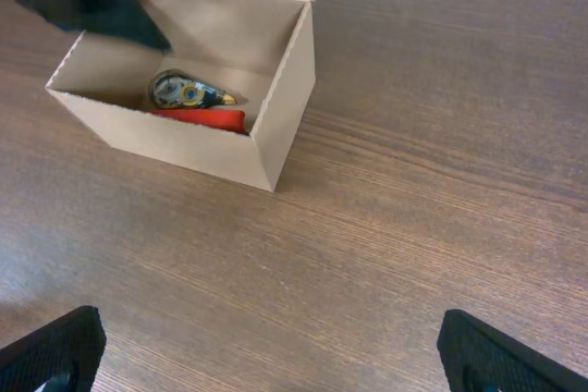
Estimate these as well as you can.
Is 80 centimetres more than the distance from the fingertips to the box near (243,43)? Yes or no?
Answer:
Yes.
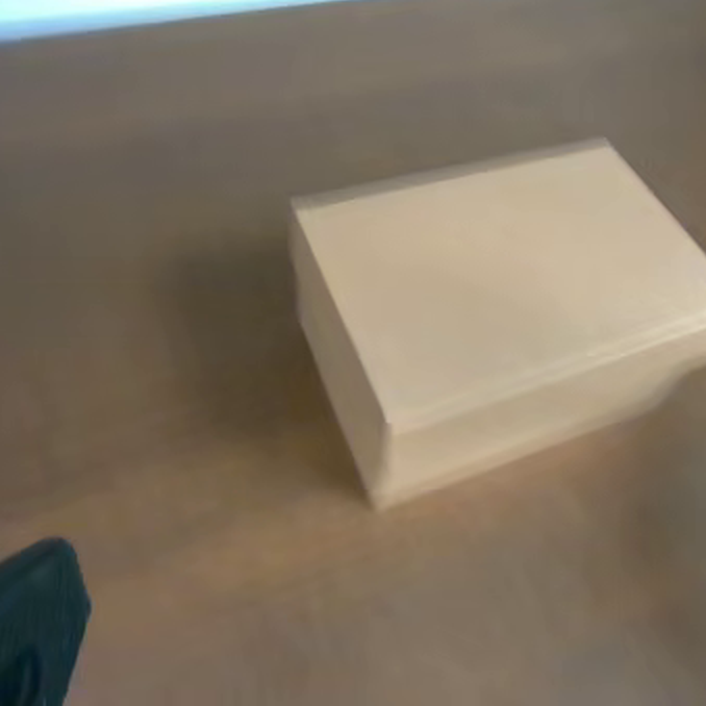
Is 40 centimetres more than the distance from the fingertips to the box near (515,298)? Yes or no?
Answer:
Yes.
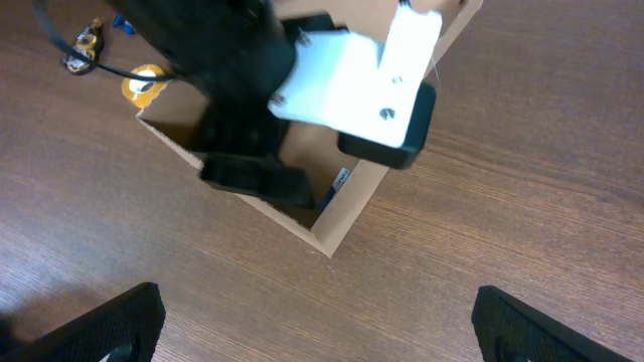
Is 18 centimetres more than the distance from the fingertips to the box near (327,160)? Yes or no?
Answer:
No.
